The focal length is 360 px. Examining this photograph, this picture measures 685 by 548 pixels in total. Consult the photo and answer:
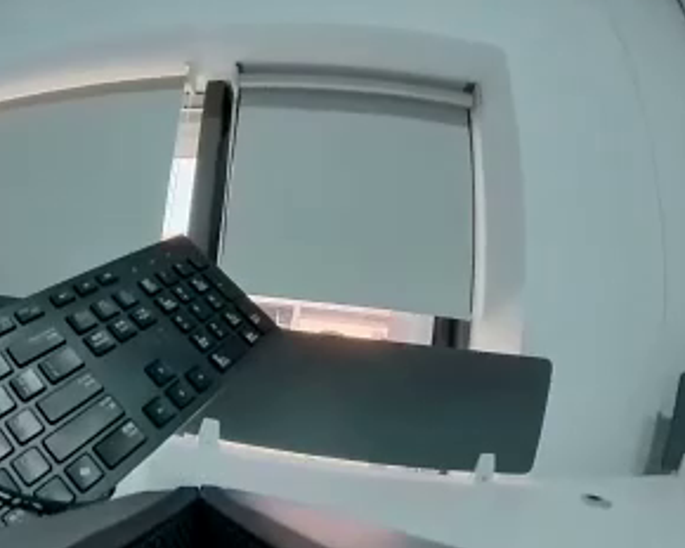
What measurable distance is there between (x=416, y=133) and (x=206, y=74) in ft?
2.116

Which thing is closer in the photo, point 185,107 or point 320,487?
point 320,487

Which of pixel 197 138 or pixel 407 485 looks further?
pixel 197 138

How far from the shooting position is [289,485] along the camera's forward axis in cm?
51.6

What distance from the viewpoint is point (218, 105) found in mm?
1012

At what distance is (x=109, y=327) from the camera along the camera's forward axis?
7.49 inches

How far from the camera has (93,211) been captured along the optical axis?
2.671ft

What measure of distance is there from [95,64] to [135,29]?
0.191 m

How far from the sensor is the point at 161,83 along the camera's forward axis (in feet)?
2.955

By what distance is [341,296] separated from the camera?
949 millimetres

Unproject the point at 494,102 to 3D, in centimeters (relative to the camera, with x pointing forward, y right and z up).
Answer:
(96.5, 42.7, 45.5)

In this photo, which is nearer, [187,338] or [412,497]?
[187,338]

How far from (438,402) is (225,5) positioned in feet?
3.522

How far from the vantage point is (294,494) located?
1.582 feet

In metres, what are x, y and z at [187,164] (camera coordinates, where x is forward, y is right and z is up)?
(0.972, -0.436, 0.338)

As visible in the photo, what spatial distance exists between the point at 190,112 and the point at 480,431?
1123 millimetres

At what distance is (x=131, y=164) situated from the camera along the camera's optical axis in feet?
2.791

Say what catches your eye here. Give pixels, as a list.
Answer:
- keyboard (29,388)
